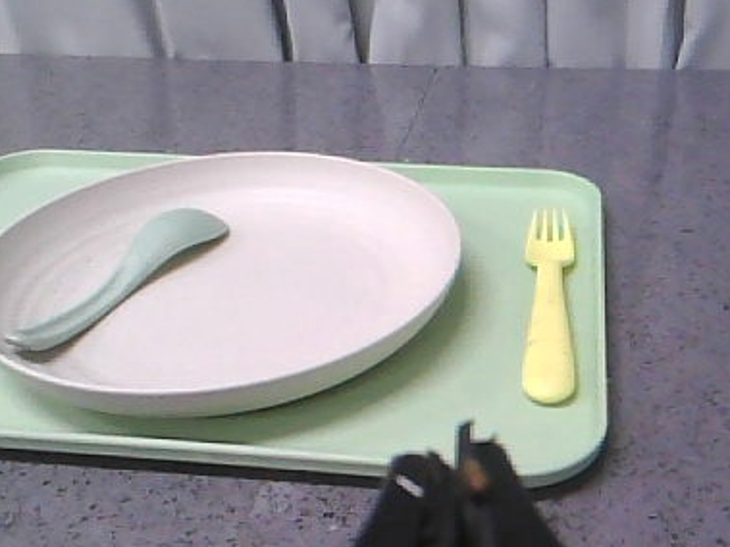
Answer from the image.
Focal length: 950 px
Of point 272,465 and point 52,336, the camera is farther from point 52,336.
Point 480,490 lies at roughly 0.099 m from the camera.
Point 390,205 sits 0.520 m from the camera.
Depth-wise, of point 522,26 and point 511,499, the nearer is point 511,499.
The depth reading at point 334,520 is 0.338 m.
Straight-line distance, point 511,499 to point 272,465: 0.270 m.
